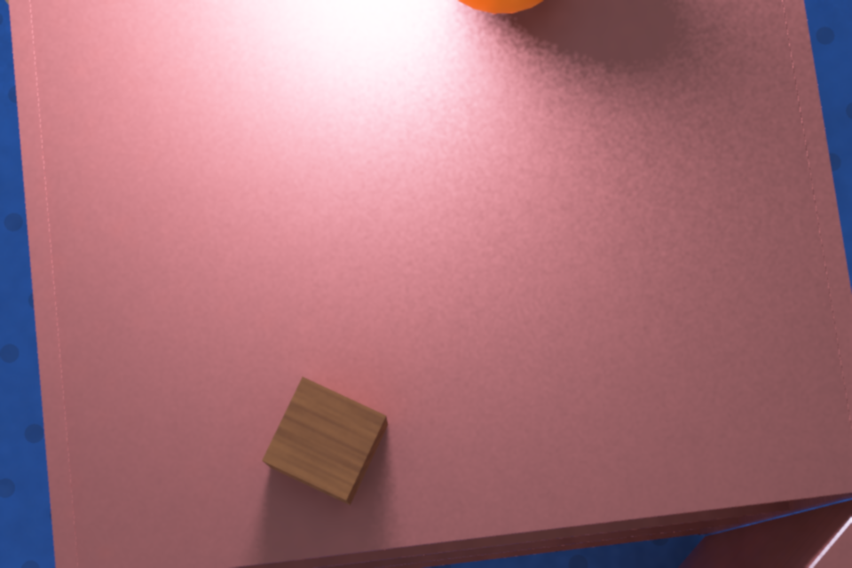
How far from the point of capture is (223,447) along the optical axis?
673mm

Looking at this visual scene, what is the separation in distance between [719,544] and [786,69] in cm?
35.5

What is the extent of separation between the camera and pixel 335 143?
0.693m

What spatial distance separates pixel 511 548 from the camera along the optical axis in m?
0.932

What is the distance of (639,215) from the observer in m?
0.688

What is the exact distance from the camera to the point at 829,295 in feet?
2.239

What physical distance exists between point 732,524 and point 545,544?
97 mm

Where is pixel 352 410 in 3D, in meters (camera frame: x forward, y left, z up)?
(0.642, 0.026, -0.045)

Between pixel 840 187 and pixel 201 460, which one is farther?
pixel 840 187

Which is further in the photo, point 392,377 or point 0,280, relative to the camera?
point 0,280

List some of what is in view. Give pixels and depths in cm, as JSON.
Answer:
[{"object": "cube", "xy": [326, 440], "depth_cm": 64.0}]

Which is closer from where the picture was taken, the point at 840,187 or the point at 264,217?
the point at 264,217

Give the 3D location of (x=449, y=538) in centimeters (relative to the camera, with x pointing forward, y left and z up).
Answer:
(66.7, -0.9, -9.4)

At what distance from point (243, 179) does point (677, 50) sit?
0.175 metres

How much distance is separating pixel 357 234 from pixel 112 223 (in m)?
0.093

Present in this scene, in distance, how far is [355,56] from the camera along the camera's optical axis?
69.9cm

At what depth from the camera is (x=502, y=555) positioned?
1064 millimetres

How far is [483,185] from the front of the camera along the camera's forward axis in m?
0.690
